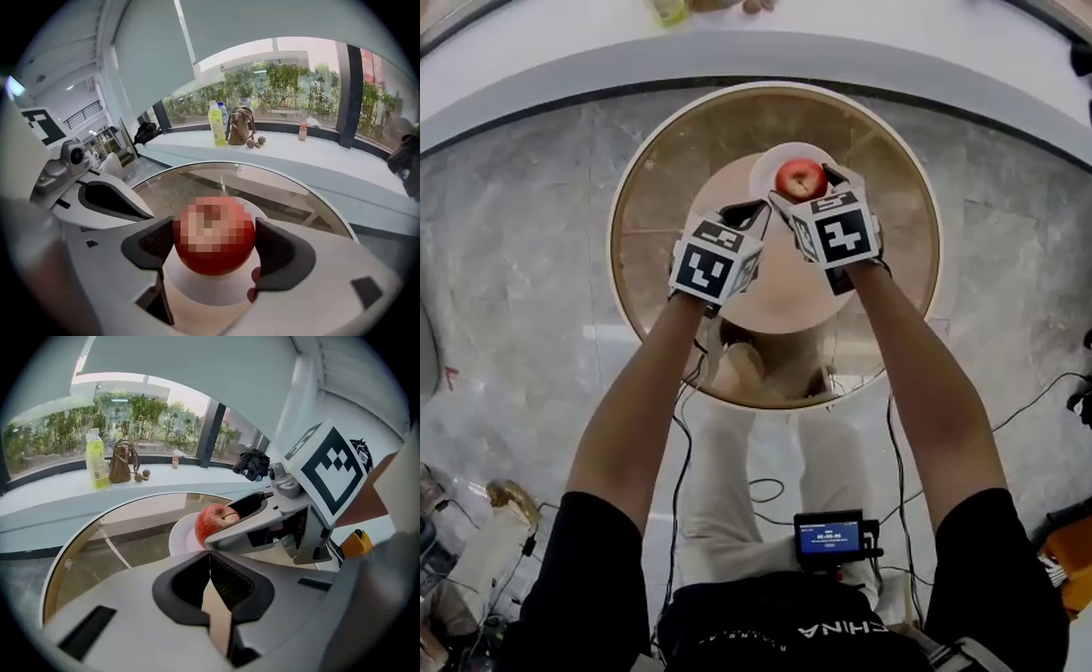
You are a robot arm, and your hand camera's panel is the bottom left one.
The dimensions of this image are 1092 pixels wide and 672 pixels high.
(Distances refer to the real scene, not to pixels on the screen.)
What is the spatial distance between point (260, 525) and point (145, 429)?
905 mm

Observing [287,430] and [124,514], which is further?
[287,430]

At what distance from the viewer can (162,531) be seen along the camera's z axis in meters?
0.190

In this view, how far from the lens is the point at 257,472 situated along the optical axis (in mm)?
1038

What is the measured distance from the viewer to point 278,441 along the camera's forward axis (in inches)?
45.18

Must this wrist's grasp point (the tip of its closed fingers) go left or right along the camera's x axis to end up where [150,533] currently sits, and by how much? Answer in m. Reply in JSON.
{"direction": "left", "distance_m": 0.128}

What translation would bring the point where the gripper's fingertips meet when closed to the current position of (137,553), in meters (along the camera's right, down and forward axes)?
(-0.136, 0.033, 0.030)

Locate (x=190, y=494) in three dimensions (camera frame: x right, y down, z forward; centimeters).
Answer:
(-6.9, -3.2, 33.6)

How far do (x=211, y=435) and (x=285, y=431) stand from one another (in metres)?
1.205

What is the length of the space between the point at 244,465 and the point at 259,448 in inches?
23.53

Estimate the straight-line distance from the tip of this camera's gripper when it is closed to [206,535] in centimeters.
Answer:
2.9

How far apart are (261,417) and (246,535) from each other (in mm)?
1316

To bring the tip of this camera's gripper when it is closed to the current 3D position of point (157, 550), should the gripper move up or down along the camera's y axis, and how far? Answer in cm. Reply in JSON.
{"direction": "down", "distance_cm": 3.1}

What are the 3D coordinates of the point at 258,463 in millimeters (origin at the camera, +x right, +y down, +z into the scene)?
(586, -503, 1104)

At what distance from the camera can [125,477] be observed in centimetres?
37.5

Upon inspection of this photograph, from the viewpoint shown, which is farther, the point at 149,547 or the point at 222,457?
the point at 222,457

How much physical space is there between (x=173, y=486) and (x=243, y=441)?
1.151 m

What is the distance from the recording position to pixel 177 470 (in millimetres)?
664

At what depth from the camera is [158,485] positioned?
45.0 cm

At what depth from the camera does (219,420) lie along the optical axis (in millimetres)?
663

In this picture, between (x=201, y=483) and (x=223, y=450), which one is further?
(x=223, y=450)

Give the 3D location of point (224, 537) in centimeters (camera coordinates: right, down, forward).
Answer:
(1.5, 3.7, 10.6)

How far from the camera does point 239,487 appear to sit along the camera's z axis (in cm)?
93.9

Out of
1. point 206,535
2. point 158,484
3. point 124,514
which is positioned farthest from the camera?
point 158,484

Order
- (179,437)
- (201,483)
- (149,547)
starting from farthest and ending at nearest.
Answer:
(179,437)
(201,483)
(149,547)

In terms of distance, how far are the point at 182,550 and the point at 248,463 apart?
1232 mm

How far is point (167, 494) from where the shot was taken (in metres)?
0.297
